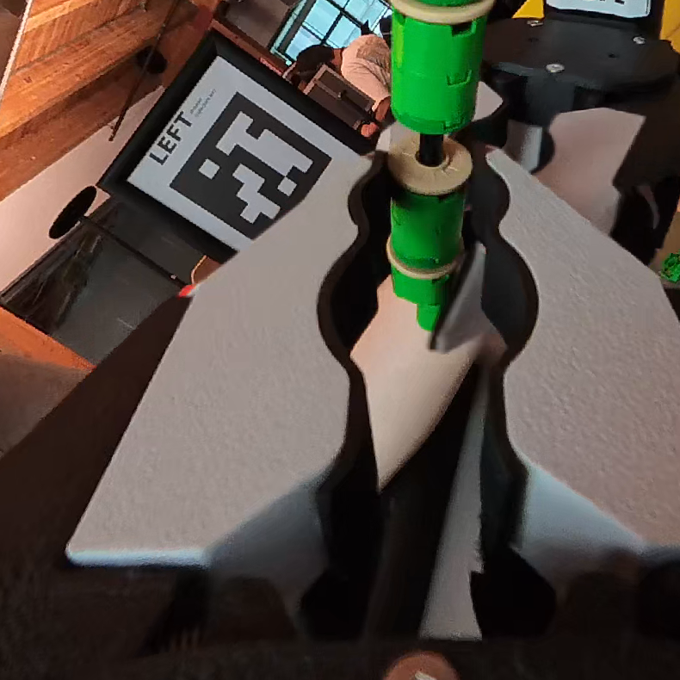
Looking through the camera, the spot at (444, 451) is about 41.2 cm away.
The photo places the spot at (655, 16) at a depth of 22.1 cm.
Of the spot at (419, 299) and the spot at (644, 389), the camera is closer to the spot at (644, 389).
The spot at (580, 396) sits 7.8 cm from the camera.
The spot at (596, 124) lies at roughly 18.7 cm from the camera.
